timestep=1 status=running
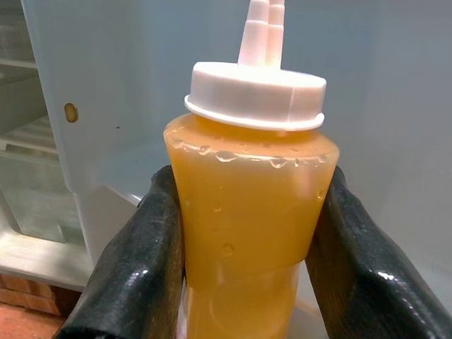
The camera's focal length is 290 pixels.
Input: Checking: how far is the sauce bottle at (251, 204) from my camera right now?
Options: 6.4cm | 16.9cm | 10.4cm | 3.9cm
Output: 6.4cm
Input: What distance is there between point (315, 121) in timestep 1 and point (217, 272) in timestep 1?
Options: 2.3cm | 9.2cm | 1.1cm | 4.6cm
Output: 4.6cm
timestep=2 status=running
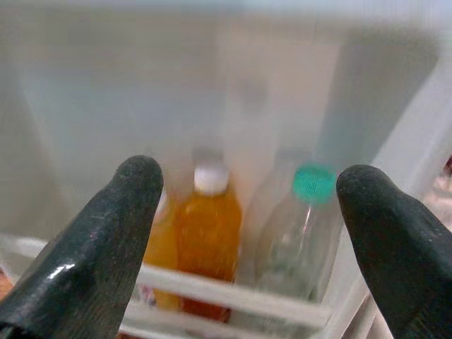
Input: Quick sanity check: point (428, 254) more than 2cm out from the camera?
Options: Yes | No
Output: Yes
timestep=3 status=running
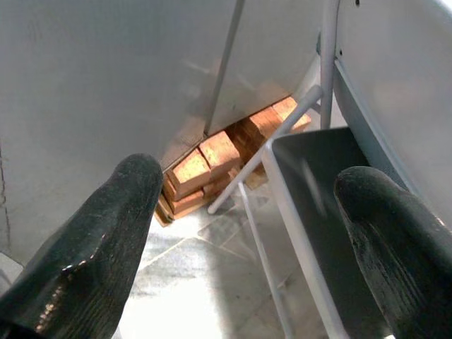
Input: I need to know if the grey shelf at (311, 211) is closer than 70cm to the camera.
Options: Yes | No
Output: Yes
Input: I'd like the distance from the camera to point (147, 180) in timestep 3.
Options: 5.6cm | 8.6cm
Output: 8.6cm
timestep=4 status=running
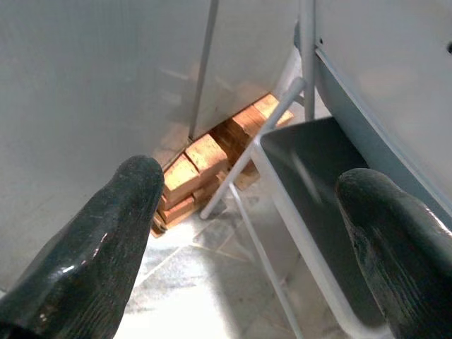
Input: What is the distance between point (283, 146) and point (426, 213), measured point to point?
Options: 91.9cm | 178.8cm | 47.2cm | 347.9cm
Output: 47.2cm
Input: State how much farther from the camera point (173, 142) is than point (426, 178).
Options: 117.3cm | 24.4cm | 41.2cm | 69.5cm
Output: 41.2cm
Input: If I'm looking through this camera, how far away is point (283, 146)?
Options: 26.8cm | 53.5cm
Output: 53.5cm
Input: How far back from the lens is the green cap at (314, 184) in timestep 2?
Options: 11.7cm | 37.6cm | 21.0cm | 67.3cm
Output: 21.0cm
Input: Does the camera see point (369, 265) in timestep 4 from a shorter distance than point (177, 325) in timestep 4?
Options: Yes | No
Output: Yes
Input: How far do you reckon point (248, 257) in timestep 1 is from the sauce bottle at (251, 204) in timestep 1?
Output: 1.6cm.
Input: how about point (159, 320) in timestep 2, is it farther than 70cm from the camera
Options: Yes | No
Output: No
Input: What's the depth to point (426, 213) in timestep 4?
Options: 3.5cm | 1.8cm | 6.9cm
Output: 6.9cm
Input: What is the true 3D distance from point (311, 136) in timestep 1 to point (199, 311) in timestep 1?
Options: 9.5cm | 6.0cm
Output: 6.0cm
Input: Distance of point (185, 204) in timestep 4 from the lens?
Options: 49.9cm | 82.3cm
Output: 82.3cm
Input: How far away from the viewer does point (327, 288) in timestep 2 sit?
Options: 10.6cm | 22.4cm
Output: 22.4cm
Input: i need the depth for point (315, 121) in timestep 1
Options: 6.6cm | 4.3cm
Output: 6.6cm
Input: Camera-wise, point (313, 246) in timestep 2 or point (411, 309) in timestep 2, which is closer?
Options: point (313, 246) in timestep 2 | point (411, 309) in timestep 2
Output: point (411, 309) in timestep 2
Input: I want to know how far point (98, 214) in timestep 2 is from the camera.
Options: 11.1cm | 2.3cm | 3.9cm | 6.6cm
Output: 6.6cm
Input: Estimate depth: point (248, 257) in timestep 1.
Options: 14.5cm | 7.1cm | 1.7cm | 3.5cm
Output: 7.1cm
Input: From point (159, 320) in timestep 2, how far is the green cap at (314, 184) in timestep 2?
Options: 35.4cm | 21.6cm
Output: 21.6cm
